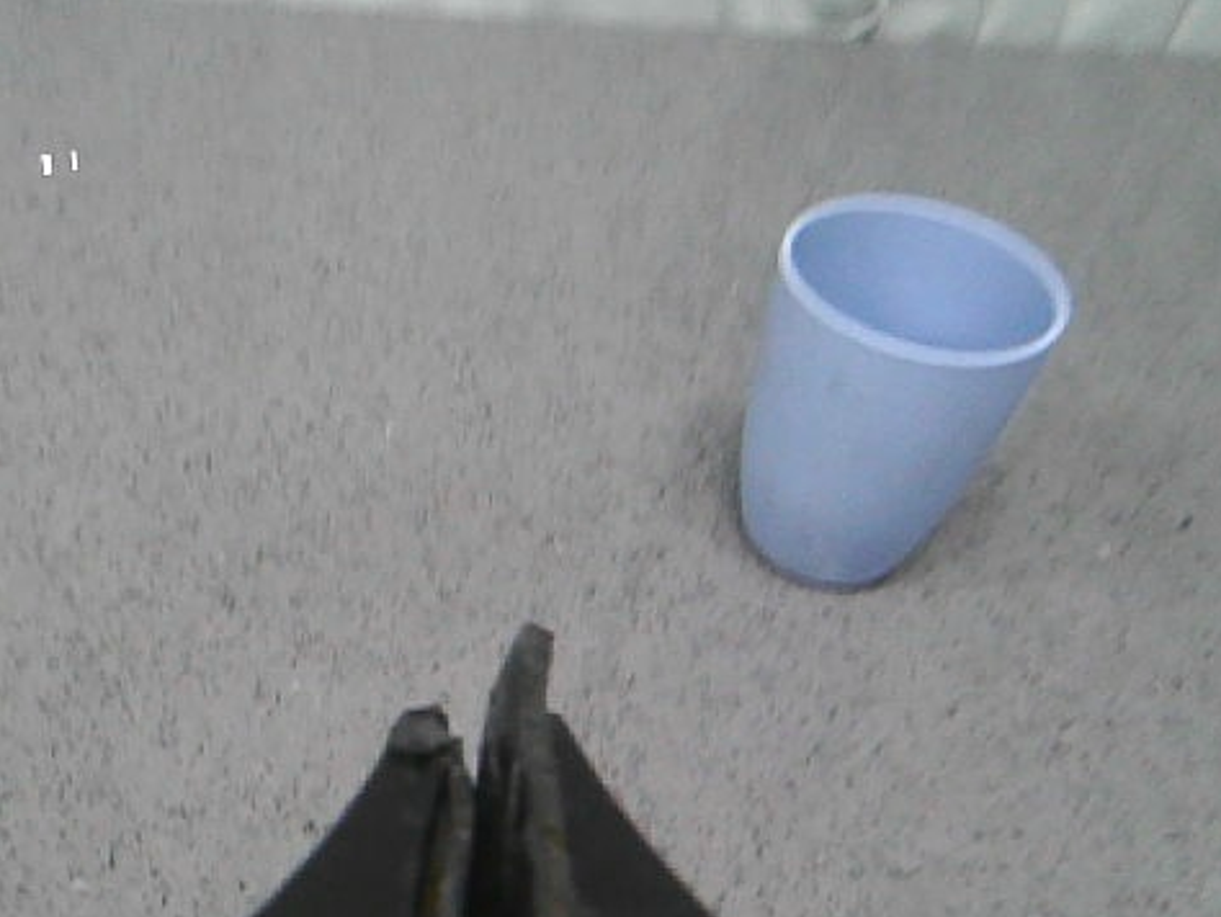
For the blue cup, the width is 71 millimetres.
The depth of the blue cup is 396 millimetres.
Taking its longest dimension, the blue cup measures about 119 millimetres.
